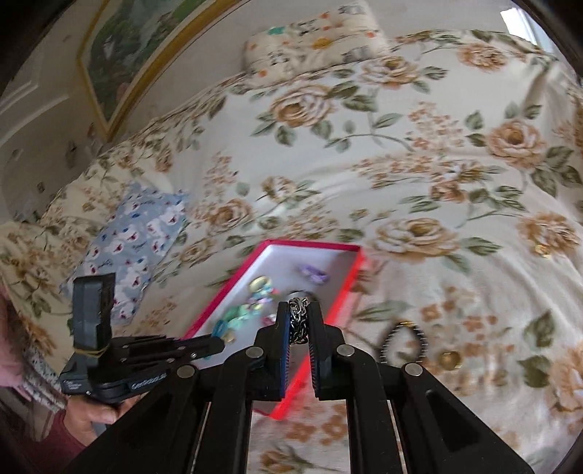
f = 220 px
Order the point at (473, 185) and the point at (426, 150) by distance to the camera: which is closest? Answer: The point at (473, 185)
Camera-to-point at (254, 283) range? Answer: Roughly 16.5 inches
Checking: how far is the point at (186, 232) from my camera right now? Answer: Roughly 30.3 inches
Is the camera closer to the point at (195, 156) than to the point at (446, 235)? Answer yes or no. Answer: No
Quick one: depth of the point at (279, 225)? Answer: Roughly 22.7 inches
